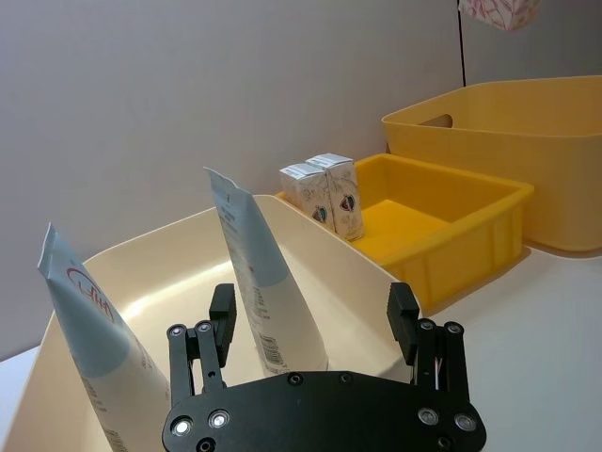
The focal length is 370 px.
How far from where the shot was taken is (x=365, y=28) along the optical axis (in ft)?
1.591

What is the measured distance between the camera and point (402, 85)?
0.531 m

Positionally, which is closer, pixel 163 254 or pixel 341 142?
pixel 163 254

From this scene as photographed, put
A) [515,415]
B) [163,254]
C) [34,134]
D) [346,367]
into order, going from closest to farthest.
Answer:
[515,415]
[346,367]
[34,134]
[163,254]

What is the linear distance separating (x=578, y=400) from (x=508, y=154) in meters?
0.210

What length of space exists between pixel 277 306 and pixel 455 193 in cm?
27.8

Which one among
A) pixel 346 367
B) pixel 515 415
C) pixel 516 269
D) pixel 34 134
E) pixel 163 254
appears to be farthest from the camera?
pixel 163 254

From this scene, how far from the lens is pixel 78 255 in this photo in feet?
1.418

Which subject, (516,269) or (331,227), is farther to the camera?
(331,227)

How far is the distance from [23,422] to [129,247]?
0.236 meters

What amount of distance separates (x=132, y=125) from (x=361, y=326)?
32.8 centimetres

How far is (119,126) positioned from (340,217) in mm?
270

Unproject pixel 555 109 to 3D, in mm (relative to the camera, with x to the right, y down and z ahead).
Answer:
(337, -156, 484)

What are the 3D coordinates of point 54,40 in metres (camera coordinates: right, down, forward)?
(-0.245, -0.186, 0.365)

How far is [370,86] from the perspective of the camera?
1.680 ft

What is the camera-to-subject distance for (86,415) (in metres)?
0.302

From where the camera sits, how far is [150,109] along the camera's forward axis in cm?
41.7

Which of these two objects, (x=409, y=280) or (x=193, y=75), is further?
(x=193, y=75)

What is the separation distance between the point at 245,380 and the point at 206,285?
0.585 feet

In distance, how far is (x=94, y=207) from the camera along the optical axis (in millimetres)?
425

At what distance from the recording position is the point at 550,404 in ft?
0.749

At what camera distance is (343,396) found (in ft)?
0.382

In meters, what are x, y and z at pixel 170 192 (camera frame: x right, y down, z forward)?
(-0.158, -0.043, 0.453)
